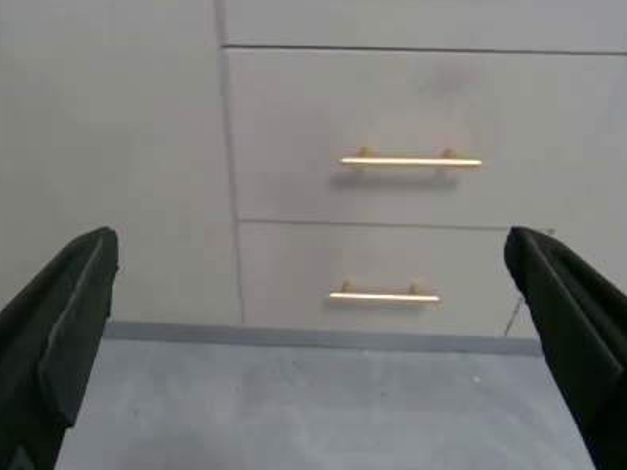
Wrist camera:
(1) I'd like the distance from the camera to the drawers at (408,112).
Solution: Approximately 0.590 meters
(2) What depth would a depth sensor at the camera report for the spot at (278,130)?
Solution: Approximately 0.601 meters
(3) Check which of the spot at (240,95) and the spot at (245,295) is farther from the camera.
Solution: The spot at (245,295)
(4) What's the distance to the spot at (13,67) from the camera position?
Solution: Approximately 0.545 meters
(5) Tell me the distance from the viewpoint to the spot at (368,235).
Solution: Approximately 0.718 meters
